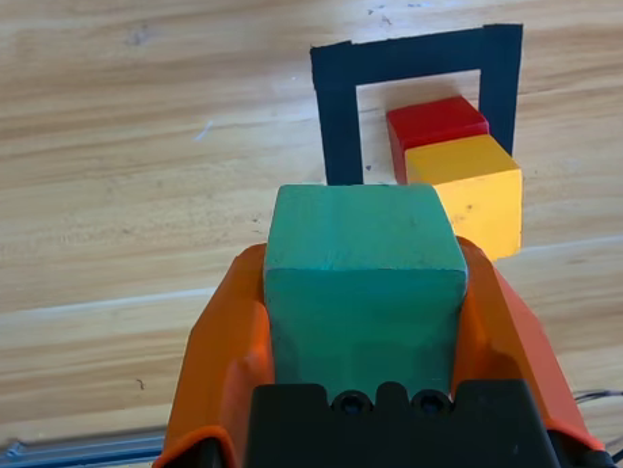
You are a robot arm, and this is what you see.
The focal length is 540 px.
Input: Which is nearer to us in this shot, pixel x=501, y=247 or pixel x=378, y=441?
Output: Pixel x=378, y=441.
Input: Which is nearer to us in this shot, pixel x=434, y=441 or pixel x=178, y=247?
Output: Pixel x=434, y=441.
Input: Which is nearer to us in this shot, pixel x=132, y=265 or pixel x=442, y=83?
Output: Pixel x=442, y=83.
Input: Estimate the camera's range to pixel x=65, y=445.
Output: 37.6 centimetres.
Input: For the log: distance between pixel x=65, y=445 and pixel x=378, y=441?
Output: 37.5 centimetres.
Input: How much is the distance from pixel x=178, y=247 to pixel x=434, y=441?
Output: 25.1 centimetres.
